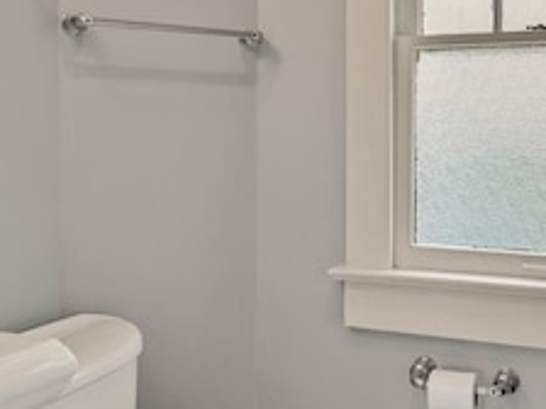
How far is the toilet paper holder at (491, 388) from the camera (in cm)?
171.8
